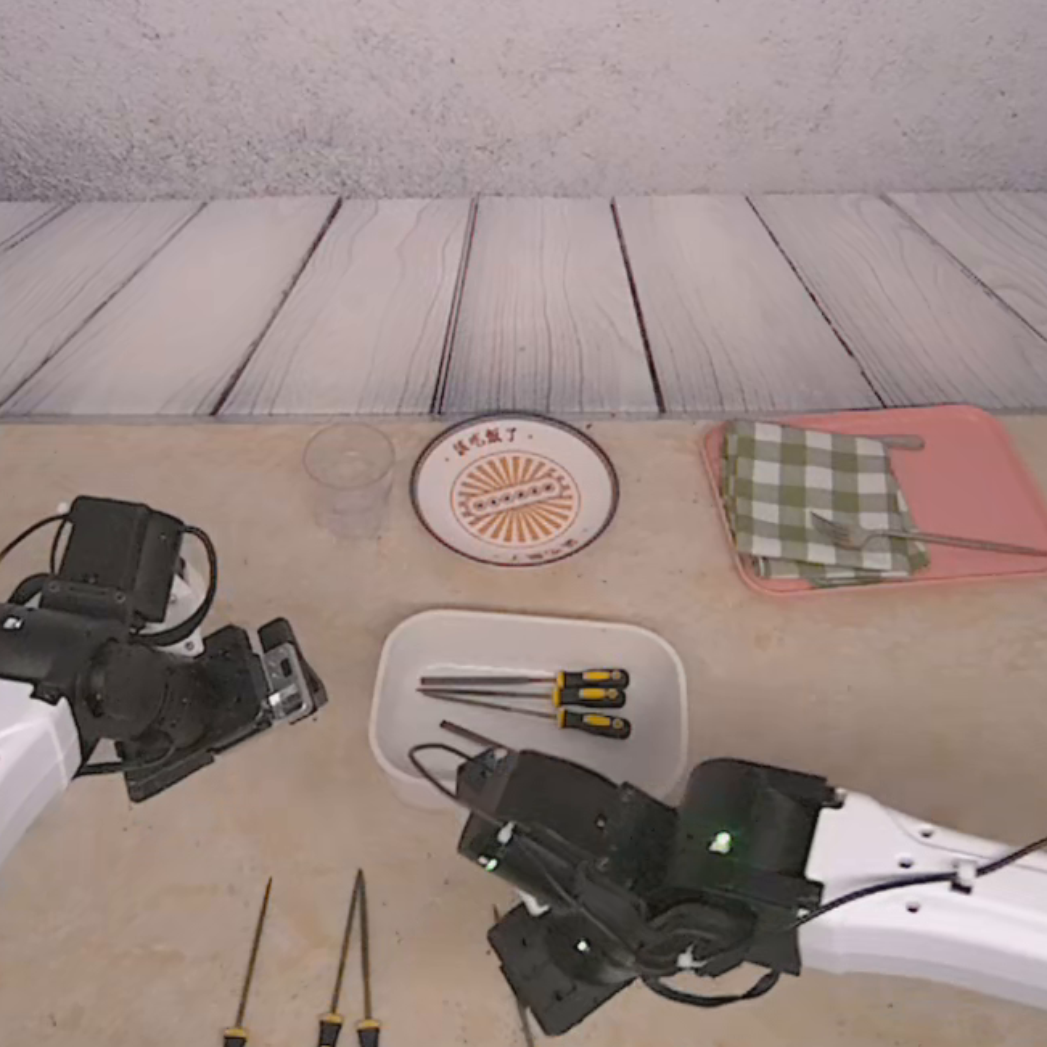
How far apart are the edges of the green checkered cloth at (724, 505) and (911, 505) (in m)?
0.176
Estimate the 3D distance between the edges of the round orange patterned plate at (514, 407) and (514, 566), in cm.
18.0
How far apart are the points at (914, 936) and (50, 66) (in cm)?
89.0
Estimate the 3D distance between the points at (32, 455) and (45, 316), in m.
0.146
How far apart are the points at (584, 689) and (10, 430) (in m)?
0.655
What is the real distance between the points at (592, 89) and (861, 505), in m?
0.460
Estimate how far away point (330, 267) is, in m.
1.138
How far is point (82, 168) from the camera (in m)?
1.057
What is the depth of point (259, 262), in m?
1.134
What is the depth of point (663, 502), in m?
1.170
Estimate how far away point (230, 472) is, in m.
1.202
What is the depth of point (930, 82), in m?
0.999
